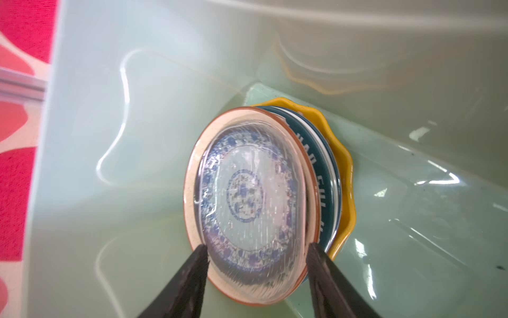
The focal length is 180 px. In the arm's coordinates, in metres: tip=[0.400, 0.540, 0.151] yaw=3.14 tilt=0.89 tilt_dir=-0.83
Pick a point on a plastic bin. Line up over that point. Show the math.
Plastic bin: at (438, 265)
Where the gripper would land: (306, 227)
Offset right in the image ≈ 0.080 m
Offset up in the image ≈ -0.026 m
Image right, in the arm's axes = (cos(yaw), sin(yaw)) = (cos(3.14), sin(3.14)) = (-1.000, 0.002)
Image up, in the arm's axes = (-sin(yaw), cos(yaw)) = (-0.002, -1.000)
Move = offset right · image right + offset up · image up = 0.080 · (-1.000, 0.002) + (-0.026) · (-0.002, -1.000) = (-0.080, 0.026) m
Goal = tip + move = (0.400, 0.540) + (-0.080, 0.026) = (0.320, 0.566) m
Length of the move = √((-0.080)² + 0.026²) = 0.084 m
Already lined up (within 0.02 m)? 0.084 ≥ 0.02, so no
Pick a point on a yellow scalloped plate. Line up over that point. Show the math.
Yellow scalloped plate: at (311, 113)
Where the gripper would land: (306, 227)
Offset right in the image ≈ -0.003 m
Offset up in the image ≈ 0.100 m
Image right, in the arm's axes = (cos(yaw), sin(yaw)) = (cos(3.14), sin(3.14)) = (-1.000, 0.002)
Image up, in the arm's axes = (-sin(yaw), cos(yaw)) = (-0.002, -1.000)
Move = offset right · image right + offset up · image up = -0.003 · (-1.000, 0.002) + 0.100 · (-0.002, -1.000) = (0.003, -0.100) m
Goal = tip + move = (0.400, 0.540) + (0.003, -0.100) = (0.403, 0.440) m
Length of the move = √(0.003² + (-0.100)²) = 0.100 m
Already lined up (within 0.02 m)? 0.100 ≥ 0.02, so no
